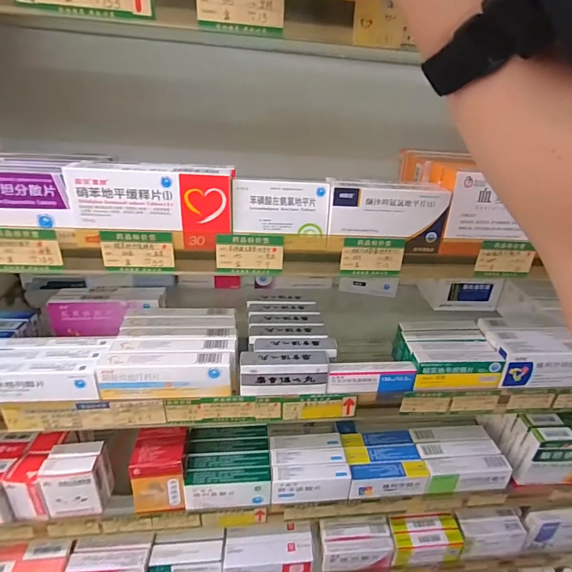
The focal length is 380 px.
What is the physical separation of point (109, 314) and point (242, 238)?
0.913 feet

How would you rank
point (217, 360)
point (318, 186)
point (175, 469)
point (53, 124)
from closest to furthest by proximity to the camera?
point (318, 186) < point (217, 360) < point (175, 469) < point (53, 124)

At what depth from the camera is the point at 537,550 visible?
2.172 feet

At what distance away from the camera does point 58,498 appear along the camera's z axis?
0.511 m

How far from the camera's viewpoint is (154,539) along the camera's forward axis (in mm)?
625

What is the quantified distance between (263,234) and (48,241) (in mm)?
183

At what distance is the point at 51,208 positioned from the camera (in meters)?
0.330

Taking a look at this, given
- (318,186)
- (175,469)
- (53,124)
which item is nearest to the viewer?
(318,186)

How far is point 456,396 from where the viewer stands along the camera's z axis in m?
0.459

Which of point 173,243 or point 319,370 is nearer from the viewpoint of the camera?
point 173,243

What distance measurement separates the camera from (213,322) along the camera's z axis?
1.556ft

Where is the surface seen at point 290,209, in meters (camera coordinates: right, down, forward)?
(0.005, -0.070, 0.335)

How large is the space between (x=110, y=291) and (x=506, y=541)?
752 mm

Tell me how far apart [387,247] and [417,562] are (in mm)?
579

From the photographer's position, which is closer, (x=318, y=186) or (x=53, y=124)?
(x=318, y=186)

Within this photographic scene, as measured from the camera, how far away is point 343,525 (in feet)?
2.106

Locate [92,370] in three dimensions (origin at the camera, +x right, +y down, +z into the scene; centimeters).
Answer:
(-19.5, 8.3, 40.7)

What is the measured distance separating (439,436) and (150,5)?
0.628 metres

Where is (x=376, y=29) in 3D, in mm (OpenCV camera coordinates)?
(68, -191, 264)

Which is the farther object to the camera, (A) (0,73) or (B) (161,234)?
(A) (0,73)

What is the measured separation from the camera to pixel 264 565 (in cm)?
61.3

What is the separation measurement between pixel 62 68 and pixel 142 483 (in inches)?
24.22

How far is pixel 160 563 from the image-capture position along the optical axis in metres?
0.609
